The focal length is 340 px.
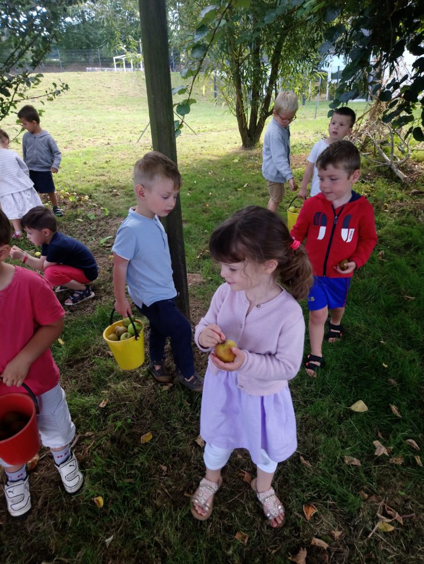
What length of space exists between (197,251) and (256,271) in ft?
10.5

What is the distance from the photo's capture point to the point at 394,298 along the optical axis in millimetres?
3449

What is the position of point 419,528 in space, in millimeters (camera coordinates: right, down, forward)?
(1100, 1304, 1799)

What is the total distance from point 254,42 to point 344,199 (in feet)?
17.8

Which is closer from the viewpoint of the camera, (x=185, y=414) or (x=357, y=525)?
(x=357, y=525)

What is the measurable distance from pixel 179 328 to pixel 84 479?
1.06 meters

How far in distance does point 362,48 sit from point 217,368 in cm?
258

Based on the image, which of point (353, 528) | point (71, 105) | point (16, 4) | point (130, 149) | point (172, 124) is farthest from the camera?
point (71, 105)

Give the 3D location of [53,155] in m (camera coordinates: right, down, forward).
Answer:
(-2.72, -2.18, 5.85)

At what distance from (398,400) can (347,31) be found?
358 centimetres

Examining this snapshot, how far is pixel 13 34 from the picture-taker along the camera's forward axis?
4.34 meters

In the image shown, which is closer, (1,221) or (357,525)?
(1,221)

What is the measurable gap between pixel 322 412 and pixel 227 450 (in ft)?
3.08

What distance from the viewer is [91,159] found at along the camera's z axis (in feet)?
30.3

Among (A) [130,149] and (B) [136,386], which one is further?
(A) [130,149]

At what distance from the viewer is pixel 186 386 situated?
2.57 metres

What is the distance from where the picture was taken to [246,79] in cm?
788

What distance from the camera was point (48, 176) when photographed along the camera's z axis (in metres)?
5.91

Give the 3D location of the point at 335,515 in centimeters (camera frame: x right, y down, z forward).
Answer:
(67, 128, 186)

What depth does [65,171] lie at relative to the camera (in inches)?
320

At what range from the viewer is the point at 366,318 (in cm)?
323

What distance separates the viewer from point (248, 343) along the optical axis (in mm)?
1467

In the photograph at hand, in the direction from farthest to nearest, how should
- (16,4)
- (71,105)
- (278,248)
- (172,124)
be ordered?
1. (71,105)
2. (16,4)
3. (172,124)
4. (278,248)
